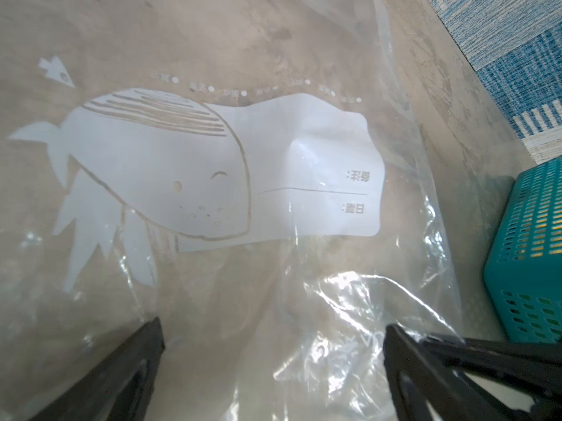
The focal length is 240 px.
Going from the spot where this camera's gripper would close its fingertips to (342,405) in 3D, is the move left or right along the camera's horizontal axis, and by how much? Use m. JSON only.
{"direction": "right", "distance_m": 0.040}

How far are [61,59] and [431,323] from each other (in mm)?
290

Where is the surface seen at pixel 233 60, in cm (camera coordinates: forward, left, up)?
(14.2, 2.9, 8.7)

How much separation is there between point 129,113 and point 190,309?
89 mm

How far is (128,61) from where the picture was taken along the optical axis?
10.9cm

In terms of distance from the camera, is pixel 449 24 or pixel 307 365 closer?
pixel 307 365

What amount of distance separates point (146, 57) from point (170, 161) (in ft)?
0.17

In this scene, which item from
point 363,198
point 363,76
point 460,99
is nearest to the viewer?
point 363,198

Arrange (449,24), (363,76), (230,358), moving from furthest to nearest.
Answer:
(449,24) > (363,76) > (230,358)

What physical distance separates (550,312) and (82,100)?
0.39m

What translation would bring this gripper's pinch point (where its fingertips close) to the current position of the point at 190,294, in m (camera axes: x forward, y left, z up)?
(0.013, 0.037, 0.012)

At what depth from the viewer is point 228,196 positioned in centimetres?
12.6

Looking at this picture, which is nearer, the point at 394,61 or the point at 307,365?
the point at 307,365

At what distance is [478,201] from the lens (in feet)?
1.03

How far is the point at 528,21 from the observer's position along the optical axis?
371 millimetres

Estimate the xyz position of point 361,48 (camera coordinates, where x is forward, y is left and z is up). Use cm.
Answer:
(22.4, -7.6, 14.5)

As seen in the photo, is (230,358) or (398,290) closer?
(230,358)

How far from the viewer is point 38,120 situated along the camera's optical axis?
88 mm

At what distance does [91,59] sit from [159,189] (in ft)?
0.20

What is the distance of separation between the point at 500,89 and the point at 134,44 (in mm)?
621

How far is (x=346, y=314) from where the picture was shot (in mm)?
154

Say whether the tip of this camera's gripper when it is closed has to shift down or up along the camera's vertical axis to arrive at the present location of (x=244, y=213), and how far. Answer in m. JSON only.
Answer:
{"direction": "up", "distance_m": 0.047}

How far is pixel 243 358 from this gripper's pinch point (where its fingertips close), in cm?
3.2

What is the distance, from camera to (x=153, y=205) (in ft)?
0.35

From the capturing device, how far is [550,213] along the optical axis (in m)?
0.28

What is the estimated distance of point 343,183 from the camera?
0.17m

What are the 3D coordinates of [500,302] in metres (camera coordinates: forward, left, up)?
(0.269, -0.239, -0.094)
